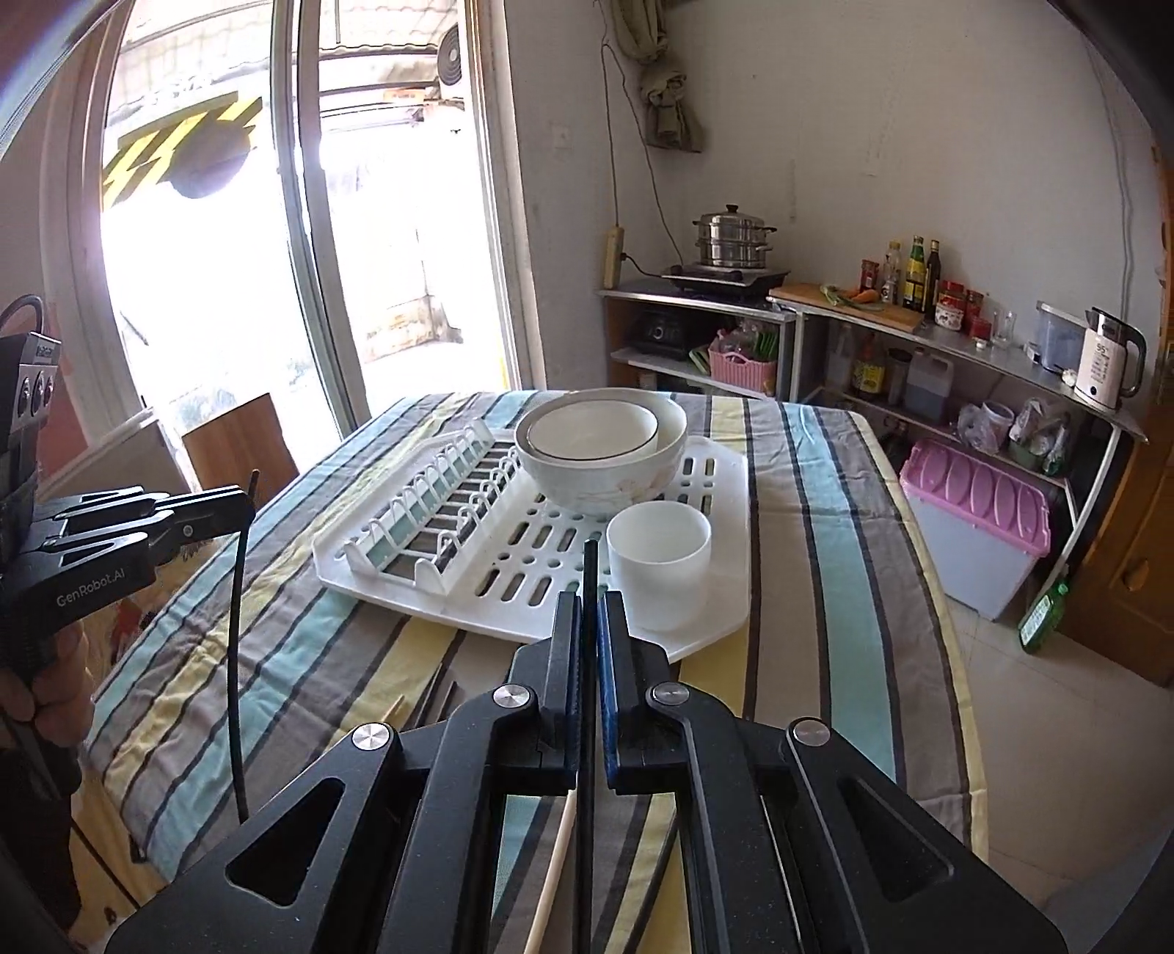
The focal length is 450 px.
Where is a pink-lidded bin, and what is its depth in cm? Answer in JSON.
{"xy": [963, 531], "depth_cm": 90.7}
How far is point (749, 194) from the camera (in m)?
1.369
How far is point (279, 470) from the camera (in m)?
1.024
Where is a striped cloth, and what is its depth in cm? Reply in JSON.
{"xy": [845, 637], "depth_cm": 27.4}
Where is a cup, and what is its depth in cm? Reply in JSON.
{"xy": [658, 541], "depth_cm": 30.5}
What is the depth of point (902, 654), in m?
0.250
